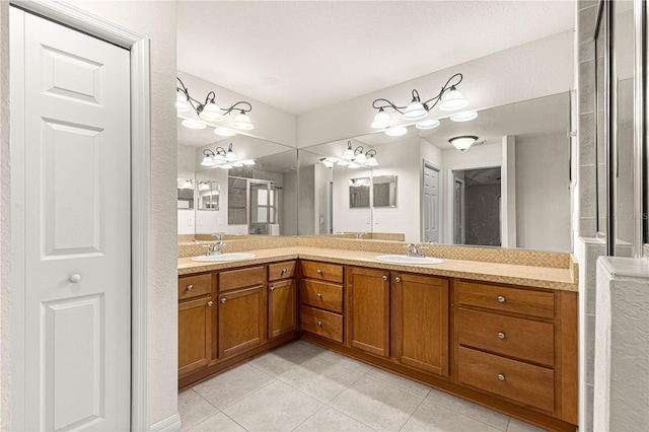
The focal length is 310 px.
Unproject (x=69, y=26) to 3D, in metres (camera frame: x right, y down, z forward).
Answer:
(-1.16, -0.86, 1.39)

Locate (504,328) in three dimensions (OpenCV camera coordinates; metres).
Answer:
(1.07, 0.67, 1.83)

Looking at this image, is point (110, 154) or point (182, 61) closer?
point (110, 154)

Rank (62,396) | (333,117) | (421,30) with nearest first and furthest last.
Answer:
1. (62,396)
2. (421,30)
3. (333,117)

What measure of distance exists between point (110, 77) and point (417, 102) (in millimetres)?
2181

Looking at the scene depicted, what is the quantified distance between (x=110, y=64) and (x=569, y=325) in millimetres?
2699

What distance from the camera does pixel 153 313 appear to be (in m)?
1.61

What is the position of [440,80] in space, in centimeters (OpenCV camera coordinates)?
(103, -121, 273)

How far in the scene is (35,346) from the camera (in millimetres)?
1311

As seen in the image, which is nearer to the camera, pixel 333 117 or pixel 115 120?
pixel 115 120

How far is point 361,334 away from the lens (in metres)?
2.49

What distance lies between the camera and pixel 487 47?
2.38 m

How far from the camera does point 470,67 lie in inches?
101

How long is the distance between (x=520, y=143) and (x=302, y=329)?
2404mm

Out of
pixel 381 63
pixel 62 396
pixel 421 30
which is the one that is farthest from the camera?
pixel 381 63

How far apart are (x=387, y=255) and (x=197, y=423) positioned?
6.44 ft

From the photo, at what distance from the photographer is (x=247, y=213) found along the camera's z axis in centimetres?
329

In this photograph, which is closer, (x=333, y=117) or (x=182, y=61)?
(x=182, y=61)

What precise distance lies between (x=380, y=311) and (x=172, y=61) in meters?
2.15

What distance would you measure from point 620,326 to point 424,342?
1985 mm

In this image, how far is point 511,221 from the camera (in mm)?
2332

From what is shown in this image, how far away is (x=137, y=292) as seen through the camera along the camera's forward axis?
1.55 meters

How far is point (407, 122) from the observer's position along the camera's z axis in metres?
2.91
